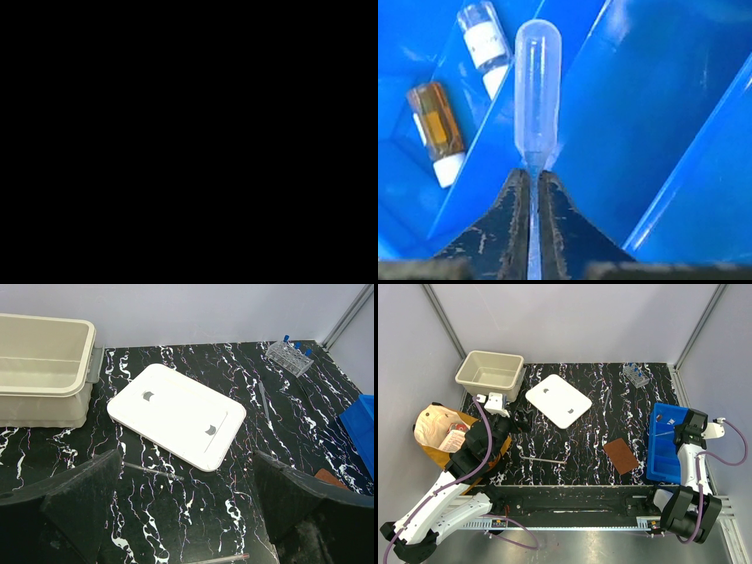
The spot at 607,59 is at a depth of 253 millimetres.
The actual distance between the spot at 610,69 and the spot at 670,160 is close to 56 millimetres.
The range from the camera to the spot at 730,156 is 233 millimetres.
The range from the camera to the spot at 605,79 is 255 millimetres.
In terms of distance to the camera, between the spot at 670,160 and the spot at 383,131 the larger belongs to the spot at 383,131.
